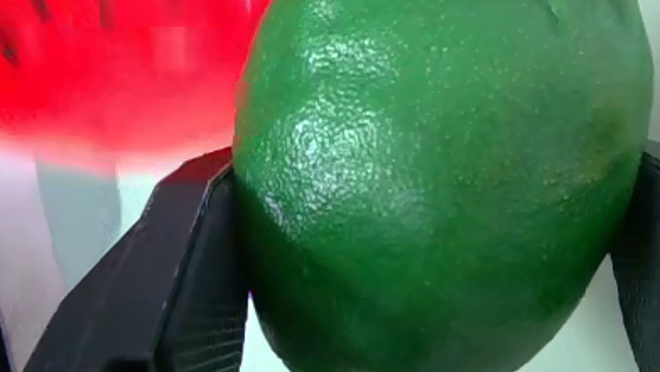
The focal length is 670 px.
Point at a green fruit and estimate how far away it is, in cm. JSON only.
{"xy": [446, 109], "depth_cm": 7.0}
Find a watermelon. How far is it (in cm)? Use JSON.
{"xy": [83, 36], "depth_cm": 14.9}
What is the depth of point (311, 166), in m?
0.073
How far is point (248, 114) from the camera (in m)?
0.081
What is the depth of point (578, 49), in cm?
7.3
